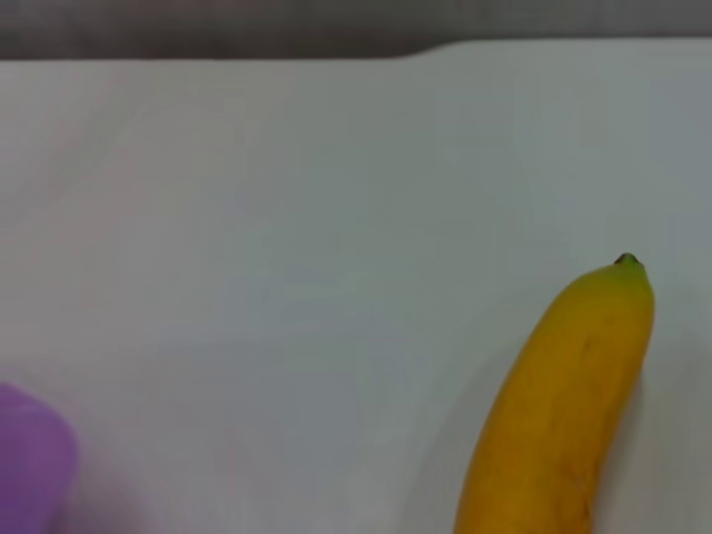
<question>Is the surface at (198, 229) nearer the camera than the surface at (681, 407), or is it the reverse? Reply in plain English.</question>
<answer>Of the surface at (198, 229) and the surface at (681, 407), the camera is closer to the surface at (681, 407).</answer>
<question>How far is the surface at (152, 399) away from the surface at (229, 414) (cm)? A rough figure will do. Reply in plain English.</question>
<answer>The Euclidean distance from the surface at (152, 399) to the surface at (229, 414) measures 4 cm.</answer>
<question>how far away is the surface at (152, 399) from the camera in this shot
Measure in cm. A rough figure will do. Reply in plain English.</question>
<answer>From where the picture was taken, the surface at (152, 399) is about 31 cm away.</answer>
<question>Which is more close to camera, the surface at (695, 221) or the surface at (187, 151)? Reply in plain English.</question>
<answer>Of the surface at (695, 221) and the surface at (187, 151), the shallower in depth is the surface at (695, 221).</answer>
<question>At what distance from the camera does the surface at (261, 284) appear (cm)? A rough figure will do. Reply in plain English.</question>
<answer>The camera is separated from the surface at (261, 284) by 35 cm.</answer>
